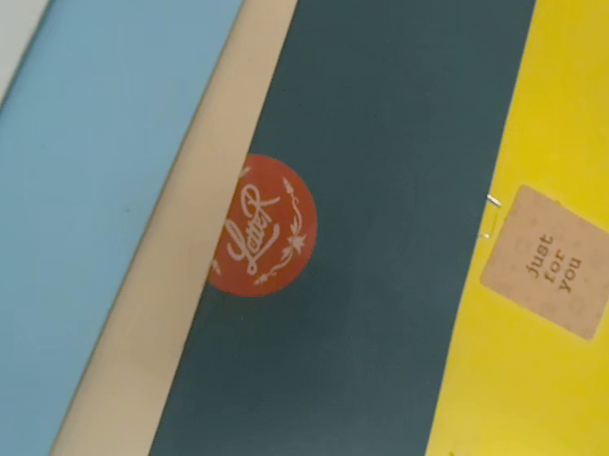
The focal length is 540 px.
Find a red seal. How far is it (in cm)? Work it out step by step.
Location: (273, 219)
Edge pixels: (249, 295), (291, 169)
Span in the image = sqrt((291 - 249)^2 + (295 - 169)^2) = 133 px
Real span ≈ 2.9 cm
Distance = focal length * real span / span in the image = 540 * 2.9 / 133 = 11.8 cm
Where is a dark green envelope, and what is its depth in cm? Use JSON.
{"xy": [311, 371], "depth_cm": 13.2}
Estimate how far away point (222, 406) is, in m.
0.128
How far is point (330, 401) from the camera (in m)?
0.134
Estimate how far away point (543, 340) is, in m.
0.147
